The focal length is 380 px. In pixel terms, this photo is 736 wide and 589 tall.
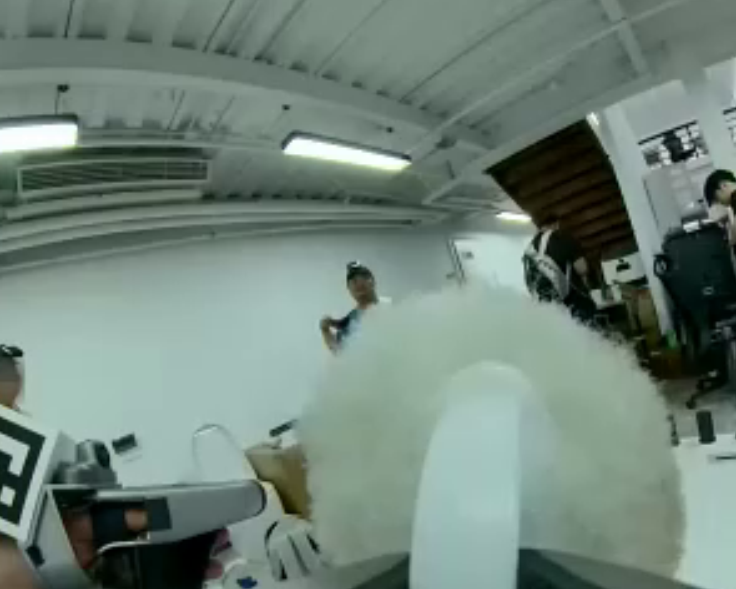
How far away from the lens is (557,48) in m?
2.413

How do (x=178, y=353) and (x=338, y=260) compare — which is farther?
(x=338, y=260)

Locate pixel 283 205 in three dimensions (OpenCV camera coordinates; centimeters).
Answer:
(-73.3, -75.7, 339.1)

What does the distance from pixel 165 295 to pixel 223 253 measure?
2.011ft

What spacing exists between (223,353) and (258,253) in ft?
3.166

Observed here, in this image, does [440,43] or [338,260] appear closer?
[440,43]

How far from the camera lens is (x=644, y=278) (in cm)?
329.9

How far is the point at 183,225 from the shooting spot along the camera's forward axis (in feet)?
9.763

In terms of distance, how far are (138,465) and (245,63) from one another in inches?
103.67

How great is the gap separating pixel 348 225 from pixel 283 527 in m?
3.161

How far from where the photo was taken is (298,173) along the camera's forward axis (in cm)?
356.2

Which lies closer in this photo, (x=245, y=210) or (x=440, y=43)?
(x=440, y=43)

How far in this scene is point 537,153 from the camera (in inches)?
151.57

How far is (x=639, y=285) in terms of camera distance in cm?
334.3

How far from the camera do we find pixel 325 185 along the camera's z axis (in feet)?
12.874

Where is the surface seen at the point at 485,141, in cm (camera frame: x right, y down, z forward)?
(108.5, -155.9, 360.9)

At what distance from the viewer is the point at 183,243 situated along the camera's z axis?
324.4cm

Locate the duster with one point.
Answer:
[487, 423]
